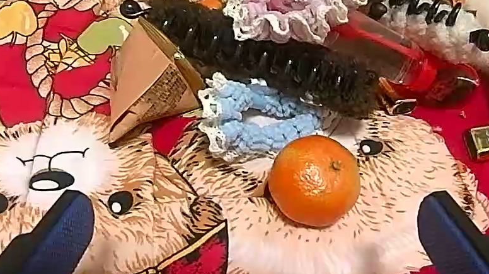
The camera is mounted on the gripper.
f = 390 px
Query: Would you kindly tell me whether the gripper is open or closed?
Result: It is open.
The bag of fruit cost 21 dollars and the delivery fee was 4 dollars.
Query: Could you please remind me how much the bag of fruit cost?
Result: 21 dollars
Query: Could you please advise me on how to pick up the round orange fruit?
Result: Grip it gently around its sides so the skin and flesh aren't squashed.
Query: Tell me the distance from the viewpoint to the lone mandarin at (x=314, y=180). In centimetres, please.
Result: 14
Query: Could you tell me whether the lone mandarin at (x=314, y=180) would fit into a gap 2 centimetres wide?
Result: no
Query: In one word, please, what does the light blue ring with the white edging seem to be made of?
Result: Yarn
